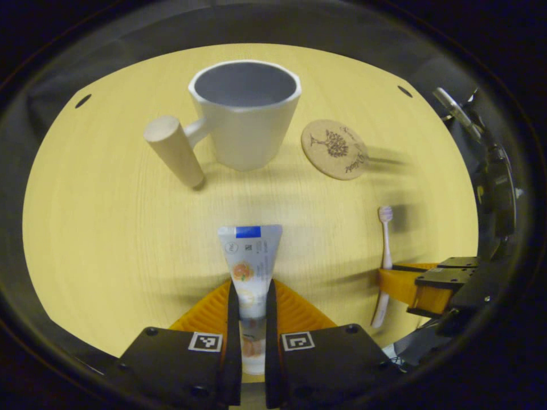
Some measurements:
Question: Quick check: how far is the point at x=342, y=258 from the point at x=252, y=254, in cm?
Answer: 12.8 cm.

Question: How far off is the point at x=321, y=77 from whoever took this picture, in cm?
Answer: 27.7 cm.

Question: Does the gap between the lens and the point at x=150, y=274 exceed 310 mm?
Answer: Nope.

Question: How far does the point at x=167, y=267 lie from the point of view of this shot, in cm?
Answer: 16.3 cm.

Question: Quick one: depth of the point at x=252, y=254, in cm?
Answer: 13.0 cm.

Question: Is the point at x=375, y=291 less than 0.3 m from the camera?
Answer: Yep.

